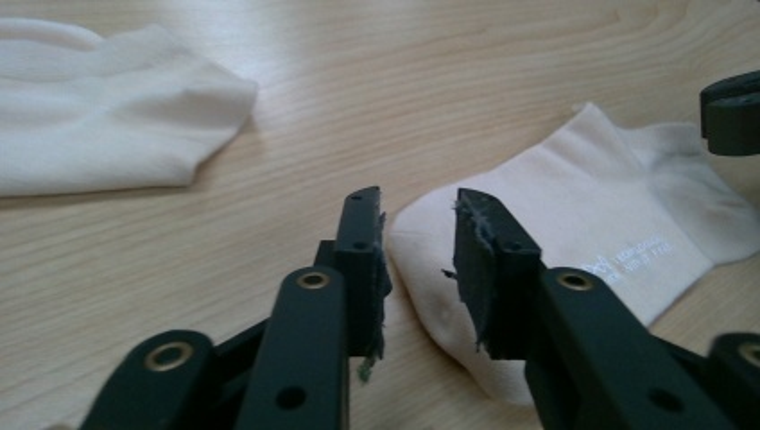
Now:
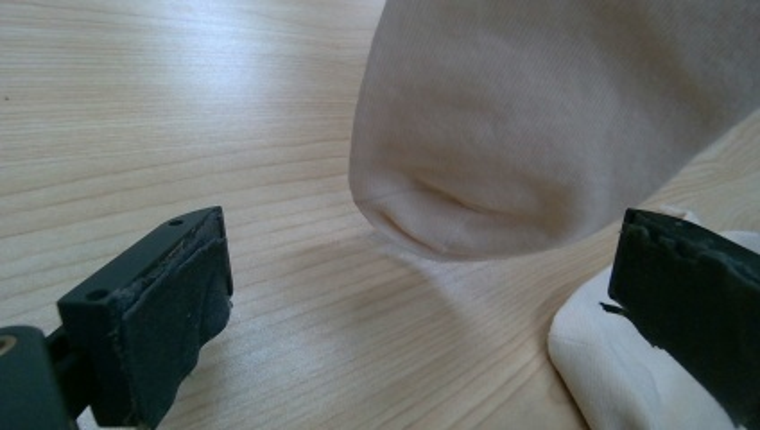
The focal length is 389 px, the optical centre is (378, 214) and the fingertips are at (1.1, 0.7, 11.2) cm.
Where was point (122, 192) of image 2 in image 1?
out of view
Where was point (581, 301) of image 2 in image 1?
[434, 198]
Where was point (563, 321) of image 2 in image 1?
[405, 216]
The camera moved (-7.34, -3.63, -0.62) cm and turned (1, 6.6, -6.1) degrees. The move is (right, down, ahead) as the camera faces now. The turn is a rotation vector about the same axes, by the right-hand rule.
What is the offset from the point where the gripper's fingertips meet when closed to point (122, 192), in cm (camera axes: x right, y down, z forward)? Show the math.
In image 1: out of view, so can't triangulate
Depth by eye ≈ 12.2 cm
Right of the camera = (x − centre x) × depth ÷ focal length = (122 − 378) × 12.2 ÷ 389 = -8.0 cm
Down from the camera = (y − centre y) × depth ÷ focal length = (192 − 214) × 12.2 ÷ 389 = -0.7 cm
From the fingertips = (right, down, depth) − fingertips = (-8.0, -0.7, 12.2) − (1.1, 0.7, 11.2) = (-9.1, -1.4, 1.0) cm
Between the fingers? no
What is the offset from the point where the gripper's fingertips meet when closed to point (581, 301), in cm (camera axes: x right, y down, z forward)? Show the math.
In image 1: (434, 198)
Lens distortion: small
Corrected for the turn = (434, 198) rotated by (-1, -6.6, 6.1) degrees = (390, 209)
Parallax in x = 390 − 581 = -191 px
Pixels from centre = 390 − 378 = 12 px
Depth = (focal length × move right − pixels from centre × move ahead) ÷ parallax = (389 × (-7.34) − 12 × (-0.62)) ÷ (-191) = (-2855.26 − (-7.44)) ÷ (-191) = -2847.82 ÷ (-191) = 14.9 cm
Right of the camera = (x − centre x) × depth ÷ focal length = (581 − 378) × 14.9 ÷ 389 = 7.8 cm
Down from the camera = (y − centre y) × depth ÷ focal length = (301 − 214) × 14.9 ÷ 389 = 3.3 cm
From the fingertips = (right, down, depth) − fingertips = (7.8, 3.3, 14.9) − (1.1, 0.7, 11.2) = (6.7, 2.6, 3.7) cm
Between the fingers? no
